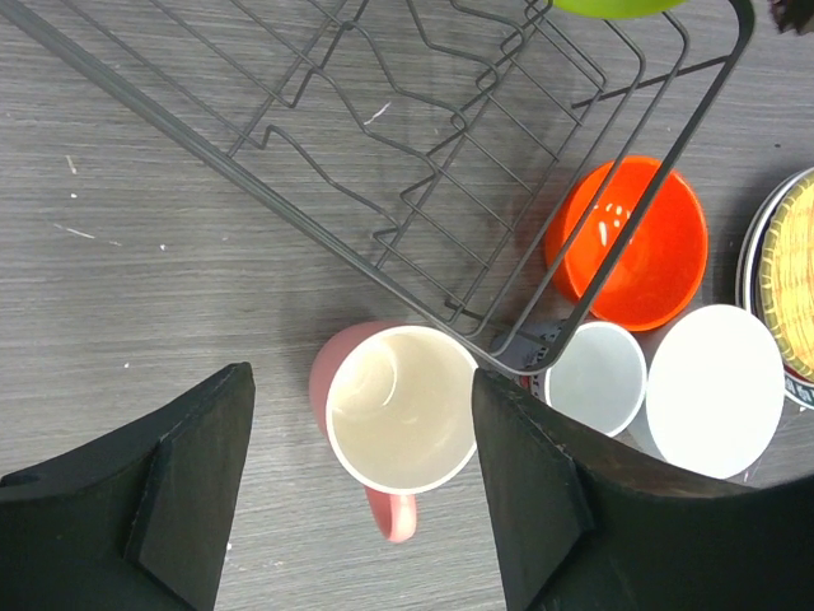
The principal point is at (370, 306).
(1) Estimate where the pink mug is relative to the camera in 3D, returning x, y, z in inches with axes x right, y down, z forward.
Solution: [0.6, 1.6, 14.2]
